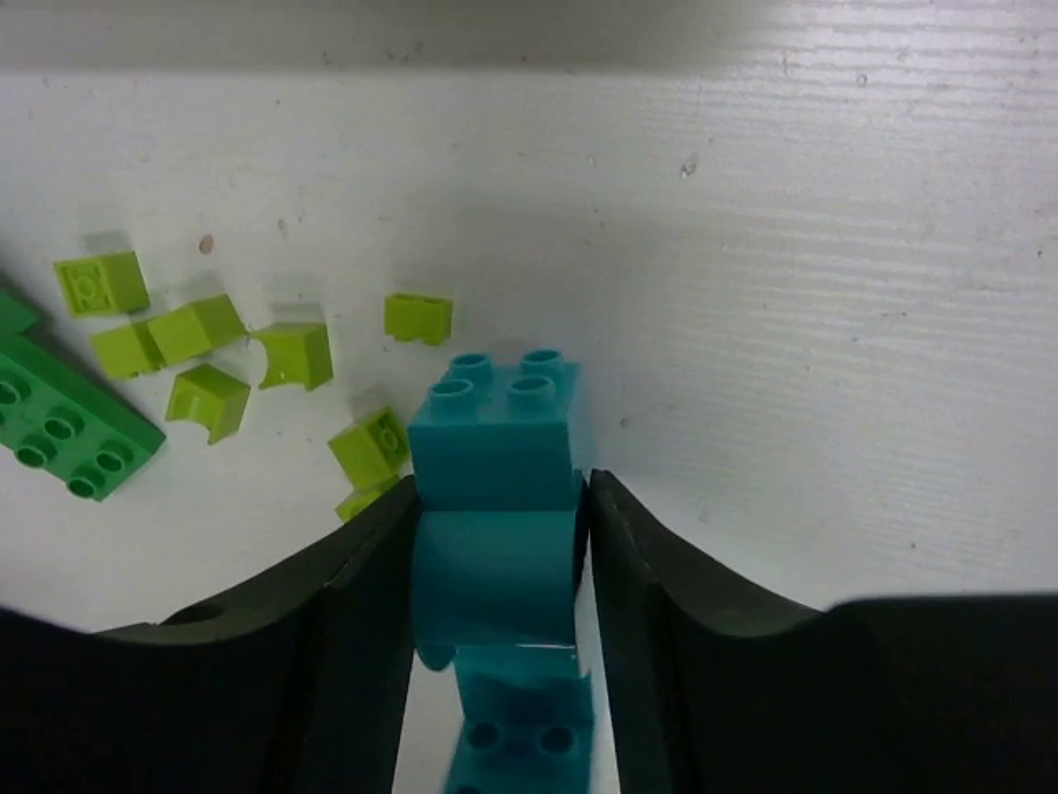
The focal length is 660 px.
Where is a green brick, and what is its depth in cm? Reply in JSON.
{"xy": [101, 285], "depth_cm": 17.7}
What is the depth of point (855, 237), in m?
0.145
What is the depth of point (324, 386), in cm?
18.6
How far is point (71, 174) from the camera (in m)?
0.180
